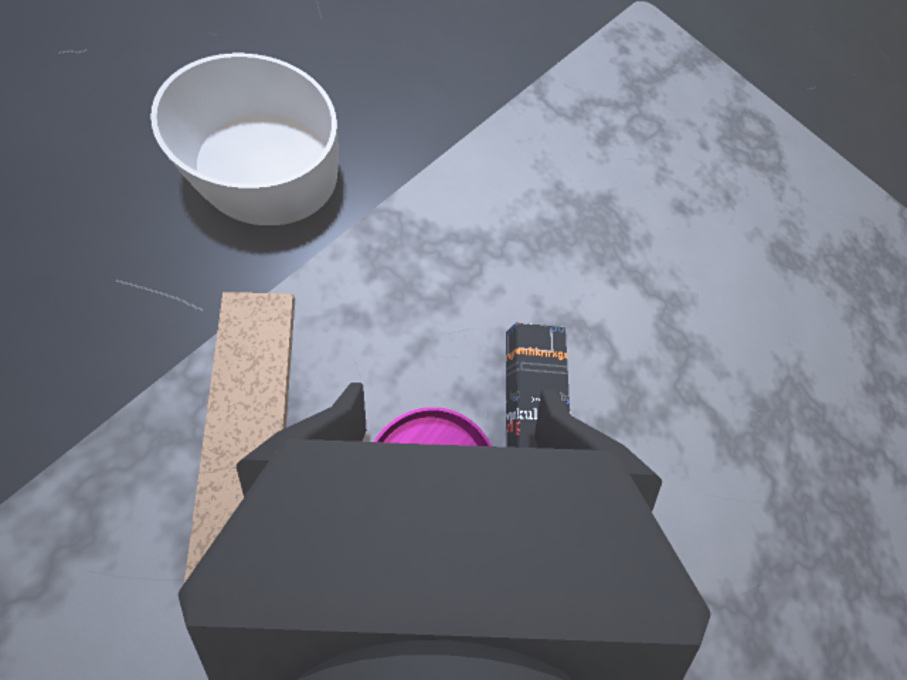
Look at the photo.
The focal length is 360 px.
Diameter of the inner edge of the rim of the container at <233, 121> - 0.067 m
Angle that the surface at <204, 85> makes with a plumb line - 3 deg
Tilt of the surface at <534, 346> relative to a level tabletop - 0 deg
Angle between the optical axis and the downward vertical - 20 deg
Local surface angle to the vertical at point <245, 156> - 90 deg
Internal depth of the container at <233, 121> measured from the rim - 0.027 m
